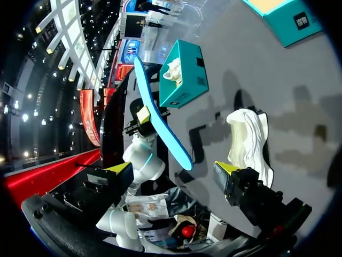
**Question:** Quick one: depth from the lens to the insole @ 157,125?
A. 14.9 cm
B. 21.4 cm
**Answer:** B. 21.4 cm

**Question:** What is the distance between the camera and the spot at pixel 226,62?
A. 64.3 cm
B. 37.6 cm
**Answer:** B. 37.6 cm

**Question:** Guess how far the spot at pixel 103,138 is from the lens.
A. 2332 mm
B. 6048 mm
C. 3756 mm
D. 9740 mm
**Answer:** A. 2332 mm

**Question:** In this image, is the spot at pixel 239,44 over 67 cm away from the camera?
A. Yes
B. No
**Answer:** B. No

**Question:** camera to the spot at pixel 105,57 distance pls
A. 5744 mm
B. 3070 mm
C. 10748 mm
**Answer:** A. 5744 mm

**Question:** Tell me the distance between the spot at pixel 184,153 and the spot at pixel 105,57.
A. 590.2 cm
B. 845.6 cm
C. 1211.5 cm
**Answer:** B. 845.6 cm

